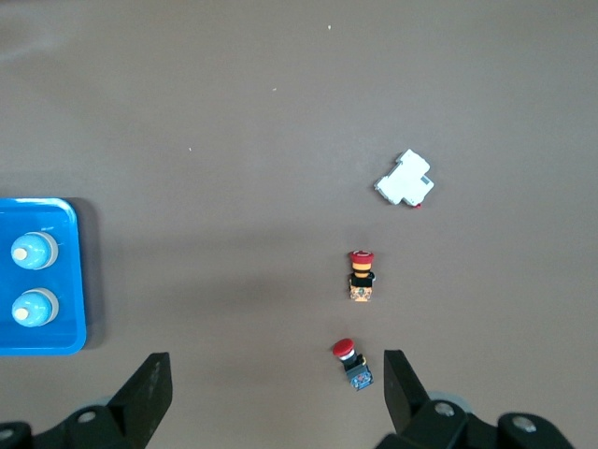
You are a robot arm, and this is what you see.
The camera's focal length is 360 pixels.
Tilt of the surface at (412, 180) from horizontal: 1°
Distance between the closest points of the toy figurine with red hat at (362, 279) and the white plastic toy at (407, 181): 83 mm
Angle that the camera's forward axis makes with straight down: 6°
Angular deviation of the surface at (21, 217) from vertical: 89°
